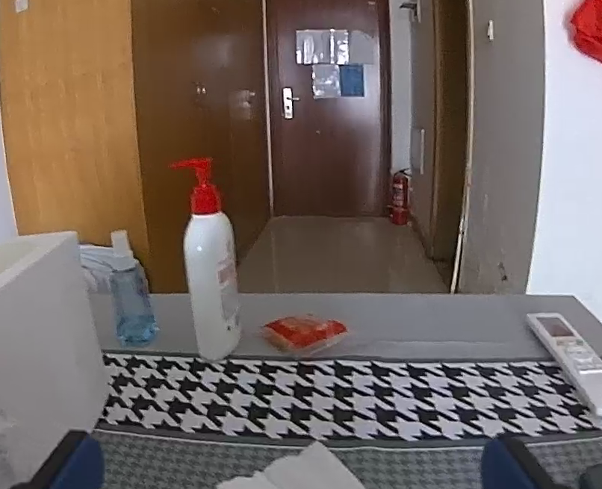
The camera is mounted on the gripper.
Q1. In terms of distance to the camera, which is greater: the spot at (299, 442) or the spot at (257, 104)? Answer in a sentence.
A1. The spot at (257, 104) is the farther one.

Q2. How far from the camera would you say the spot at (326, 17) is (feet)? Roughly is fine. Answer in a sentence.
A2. The camera is 12 ft from the spot at (326, 17).

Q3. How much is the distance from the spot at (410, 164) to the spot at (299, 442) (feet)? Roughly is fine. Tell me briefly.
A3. Just about 12 ft.

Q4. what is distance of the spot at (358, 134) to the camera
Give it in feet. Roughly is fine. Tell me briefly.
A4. Looks like 12 ft.

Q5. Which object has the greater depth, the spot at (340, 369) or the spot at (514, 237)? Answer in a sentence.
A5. The more distant is the spot at (514, 237).

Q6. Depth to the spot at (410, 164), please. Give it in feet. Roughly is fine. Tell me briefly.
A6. 12 ft or so.

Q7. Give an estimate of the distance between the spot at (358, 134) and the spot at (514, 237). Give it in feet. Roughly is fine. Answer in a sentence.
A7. The distance is about 8 ft.

